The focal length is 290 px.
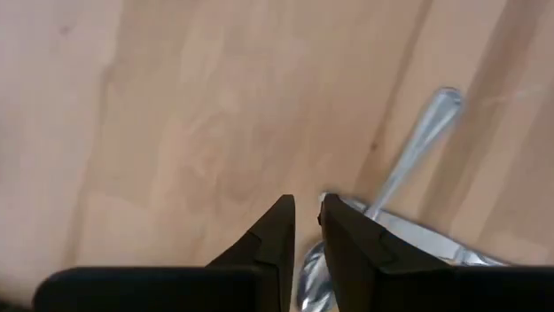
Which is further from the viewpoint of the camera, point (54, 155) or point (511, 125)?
point (54, 155)

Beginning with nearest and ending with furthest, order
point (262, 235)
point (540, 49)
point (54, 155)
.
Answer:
point (262, 235) → point (540, 49) → point (54, 155)

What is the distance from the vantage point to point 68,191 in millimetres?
216

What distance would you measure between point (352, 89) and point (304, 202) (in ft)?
0.276

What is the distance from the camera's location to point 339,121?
19.4 cm

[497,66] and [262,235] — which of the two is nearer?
[262,235]

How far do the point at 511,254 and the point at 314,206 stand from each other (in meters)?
0.146

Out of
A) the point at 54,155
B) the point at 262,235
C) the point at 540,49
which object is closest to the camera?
the point at 262,235

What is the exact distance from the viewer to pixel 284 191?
0.205 m

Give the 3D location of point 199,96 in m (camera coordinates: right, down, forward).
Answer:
(-0.053, -0.041, 0.197)

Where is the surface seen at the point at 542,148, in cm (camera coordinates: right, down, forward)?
(17.6, -0.5, 18.8)

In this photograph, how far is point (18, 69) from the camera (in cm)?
20.3

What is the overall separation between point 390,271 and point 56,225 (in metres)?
0.258

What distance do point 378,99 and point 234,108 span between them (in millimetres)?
97

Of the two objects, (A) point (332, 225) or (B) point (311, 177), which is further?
(B) point (311, 177)

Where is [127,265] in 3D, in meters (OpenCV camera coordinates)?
(-0.118, 0.086, 0.223)

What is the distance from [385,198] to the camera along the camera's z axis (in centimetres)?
20.1

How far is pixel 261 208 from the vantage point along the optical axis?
0.208 m

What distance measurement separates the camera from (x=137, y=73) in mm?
198

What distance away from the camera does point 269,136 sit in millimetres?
199

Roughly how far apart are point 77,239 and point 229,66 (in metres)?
0.179

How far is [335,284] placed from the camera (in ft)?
0.275

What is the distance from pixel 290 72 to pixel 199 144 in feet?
0.263
